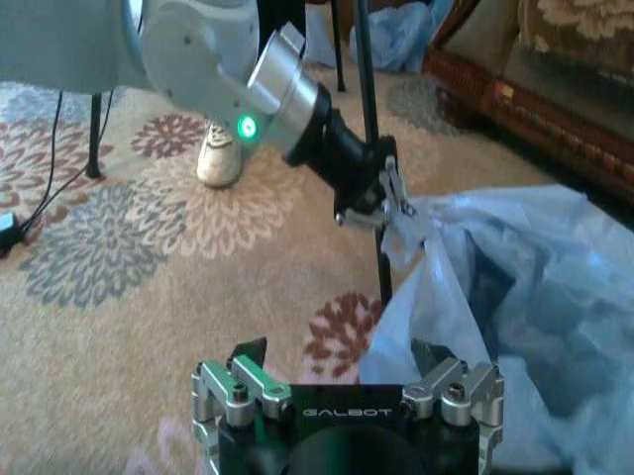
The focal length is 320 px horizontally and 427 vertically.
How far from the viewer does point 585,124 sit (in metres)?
0.754

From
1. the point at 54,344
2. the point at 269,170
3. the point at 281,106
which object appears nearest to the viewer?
the point at 281,106

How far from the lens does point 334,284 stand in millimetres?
660

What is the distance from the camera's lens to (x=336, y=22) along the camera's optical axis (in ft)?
3.703

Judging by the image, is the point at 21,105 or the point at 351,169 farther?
the point at 21,105

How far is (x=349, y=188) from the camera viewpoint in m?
0.346

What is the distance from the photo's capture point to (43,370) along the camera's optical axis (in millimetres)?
525

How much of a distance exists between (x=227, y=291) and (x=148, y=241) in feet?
0.730

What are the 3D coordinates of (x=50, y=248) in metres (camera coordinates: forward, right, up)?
(0.689, -0.583, -0.004)

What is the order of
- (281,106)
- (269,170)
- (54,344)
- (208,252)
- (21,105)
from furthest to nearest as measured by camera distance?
(21,105), (269,170), (208,252), (54,344), (281,106)

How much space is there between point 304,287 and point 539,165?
0.792m

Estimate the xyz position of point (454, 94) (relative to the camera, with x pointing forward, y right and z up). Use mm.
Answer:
(1008, 420, 358)

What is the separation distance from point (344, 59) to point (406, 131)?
0.525 meters

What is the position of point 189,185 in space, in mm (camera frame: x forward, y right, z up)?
(839, -341, 119)

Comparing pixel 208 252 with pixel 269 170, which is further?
pixel 269 170

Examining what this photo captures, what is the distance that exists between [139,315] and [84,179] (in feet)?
1.451

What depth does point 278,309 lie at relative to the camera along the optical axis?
61.6 centimetres

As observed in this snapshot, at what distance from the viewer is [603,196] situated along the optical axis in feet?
2.744

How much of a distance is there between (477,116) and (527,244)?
82.8 cm

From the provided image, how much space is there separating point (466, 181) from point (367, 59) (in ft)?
1.809

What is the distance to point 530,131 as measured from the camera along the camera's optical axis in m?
0.855

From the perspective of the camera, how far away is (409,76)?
1353 millimetres

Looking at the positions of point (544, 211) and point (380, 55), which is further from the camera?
point (380, 55)
